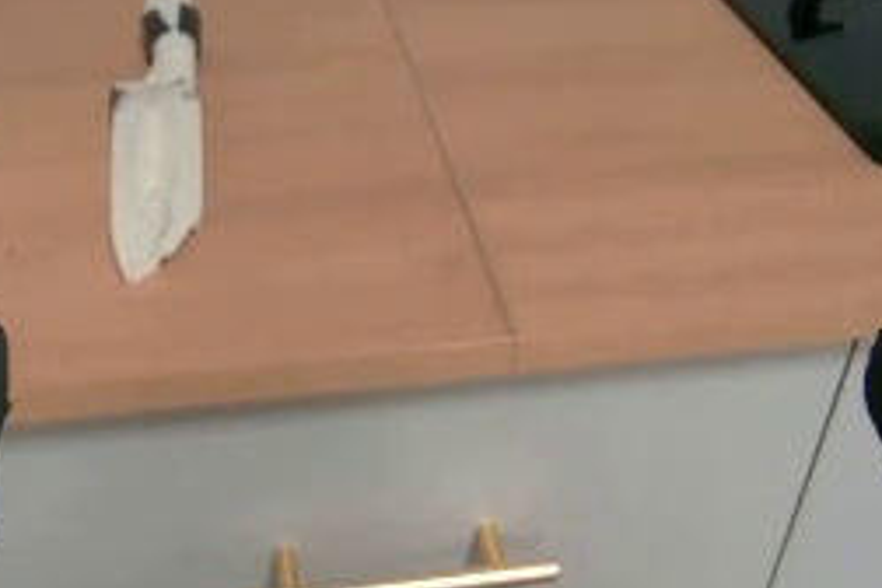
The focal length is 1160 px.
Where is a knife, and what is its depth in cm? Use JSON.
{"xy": [152, 103], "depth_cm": 46.3}
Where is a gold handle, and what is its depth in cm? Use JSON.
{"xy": [488, 575], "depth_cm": 43.2}
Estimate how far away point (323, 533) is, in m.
0.430
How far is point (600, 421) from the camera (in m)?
0.407
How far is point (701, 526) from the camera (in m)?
0.455
